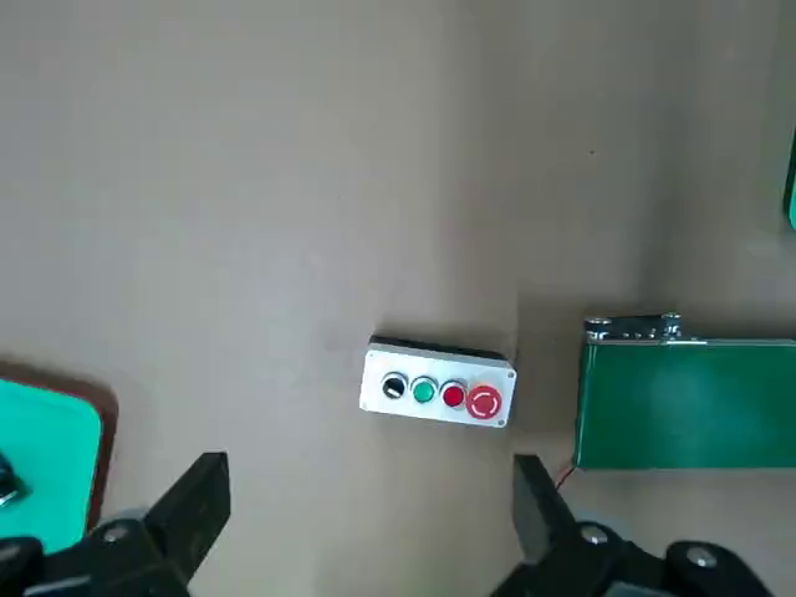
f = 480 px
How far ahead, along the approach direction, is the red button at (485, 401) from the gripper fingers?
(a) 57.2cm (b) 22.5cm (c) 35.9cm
(c)
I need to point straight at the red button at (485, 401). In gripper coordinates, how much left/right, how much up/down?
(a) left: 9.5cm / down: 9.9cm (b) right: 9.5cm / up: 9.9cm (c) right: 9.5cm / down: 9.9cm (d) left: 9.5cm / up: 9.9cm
(c)
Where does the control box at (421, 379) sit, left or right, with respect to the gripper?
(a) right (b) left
(a)
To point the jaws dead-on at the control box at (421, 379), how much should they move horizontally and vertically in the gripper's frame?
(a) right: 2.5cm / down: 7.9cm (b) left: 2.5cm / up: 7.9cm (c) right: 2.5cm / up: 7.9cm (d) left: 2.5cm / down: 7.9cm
(a)
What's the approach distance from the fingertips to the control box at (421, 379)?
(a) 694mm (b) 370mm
(b)
